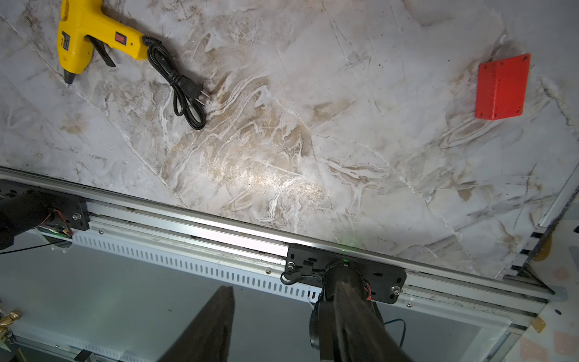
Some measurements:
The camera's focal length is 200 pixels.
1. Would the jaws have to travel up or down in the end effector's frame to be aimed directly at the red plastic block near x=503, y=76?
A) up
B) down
A)
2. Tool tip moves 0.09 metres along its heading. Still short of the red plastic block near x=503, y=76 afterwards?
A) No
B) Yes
B)
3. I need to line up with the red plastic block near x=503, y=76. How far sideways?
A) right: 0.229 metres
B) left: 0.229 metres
A)
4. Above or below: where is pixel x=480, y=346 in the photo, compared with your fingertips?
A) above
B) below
B)
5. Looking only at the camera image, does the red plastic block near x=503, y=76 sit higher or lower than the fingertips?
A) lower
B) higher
B)
